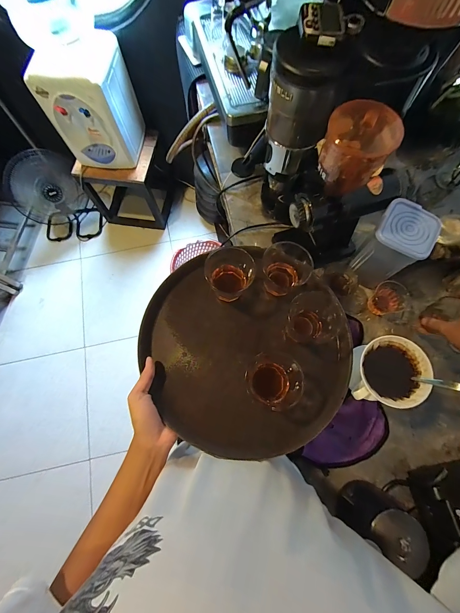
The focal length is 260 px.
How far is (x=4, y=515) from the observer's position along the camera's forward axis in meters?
1.32

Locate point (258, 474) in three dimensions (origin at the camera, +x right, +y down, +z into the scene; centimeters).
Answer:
(3.6, 21.7, 33.9)

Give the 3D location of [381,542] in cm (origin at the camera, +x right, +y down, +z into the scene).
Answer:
(22.7, 35.3, 39.2)

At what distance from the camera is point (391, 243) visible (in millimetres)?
503

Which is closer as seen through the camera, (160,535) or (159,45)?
(160,535)

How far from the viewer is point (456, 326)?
0.47m

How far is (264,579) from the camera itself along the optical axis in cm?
19.3

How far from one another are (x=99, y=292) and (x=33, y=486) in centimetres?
109.8

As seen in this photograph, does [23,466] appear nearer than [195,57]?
No

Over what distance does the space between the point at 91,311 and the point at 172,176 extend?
1062mm

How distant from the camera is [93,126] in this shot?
1193 mm

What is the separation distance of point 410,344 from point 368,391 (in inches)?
4.29

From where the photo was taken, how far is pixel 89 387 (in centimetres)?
153.1

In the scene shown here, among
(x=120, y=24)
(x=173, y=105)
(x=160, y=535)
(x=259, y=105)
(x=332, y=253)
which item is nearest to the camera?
(x=160, y=535)

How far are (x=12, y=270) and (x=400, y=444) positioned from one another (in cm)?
216.8

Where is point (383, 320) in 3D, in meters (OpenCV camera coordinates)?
(0.384, 0.036, 0.652)

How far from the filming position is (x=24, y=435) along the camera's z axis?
1.47 m

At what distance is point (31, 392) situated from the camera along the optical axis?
149.8 cm

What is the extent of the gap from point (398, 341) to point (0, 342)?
194.0 centimetres

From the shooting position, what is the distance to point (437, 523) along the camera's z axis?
481mm

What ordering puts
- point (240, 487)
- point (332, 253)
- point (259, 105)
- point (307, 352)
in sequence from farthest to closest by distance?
point (332, 253), point (259, 105), point (307, 352), point (240, 487)

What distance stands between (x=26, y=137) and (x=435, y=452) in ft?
7.86

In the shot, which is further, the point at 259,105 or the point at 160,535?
the point at 259,105
